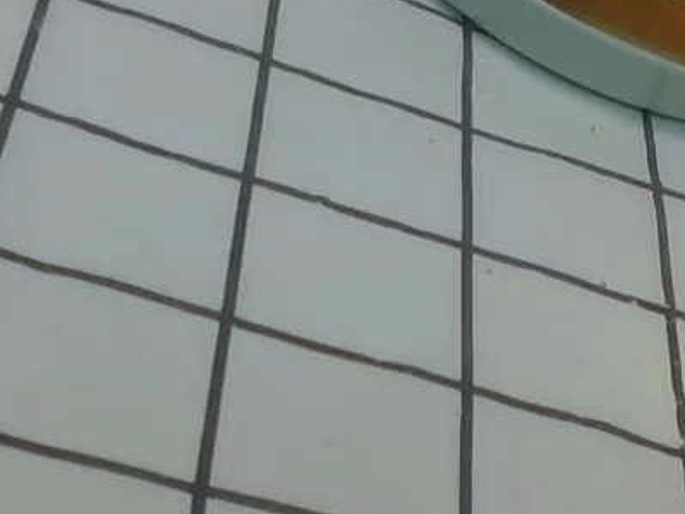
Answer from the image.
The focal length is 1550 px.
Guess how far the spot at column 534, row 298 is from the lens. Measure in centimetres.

Estimated at 31 cm.

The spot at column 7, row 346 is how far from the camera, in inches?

10 in.

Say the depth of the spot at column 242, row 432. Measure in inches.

I'd say 10 in.

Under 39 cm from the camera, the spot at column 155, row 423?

yes

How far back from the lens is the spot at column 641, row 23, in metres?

About 0.39 m.

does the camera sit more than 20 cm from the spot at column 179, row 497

yes

